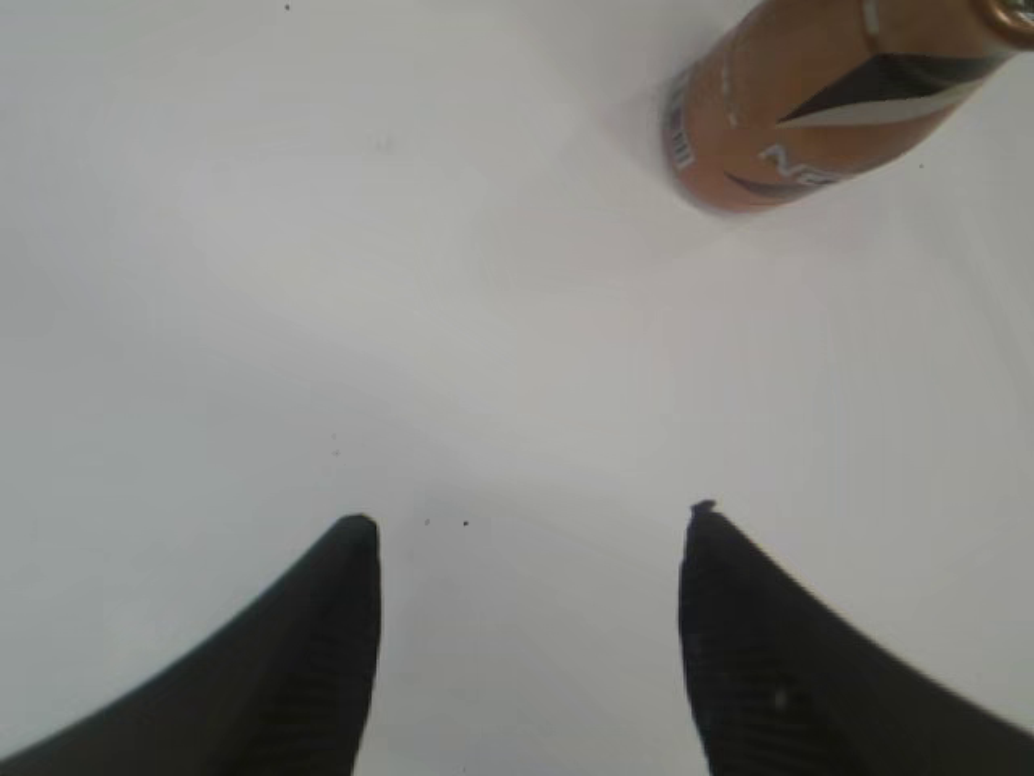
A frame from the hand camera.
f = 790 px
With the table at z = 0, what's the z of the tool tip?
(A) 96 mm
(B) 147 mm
B
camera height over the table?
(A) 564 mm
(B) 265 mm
B
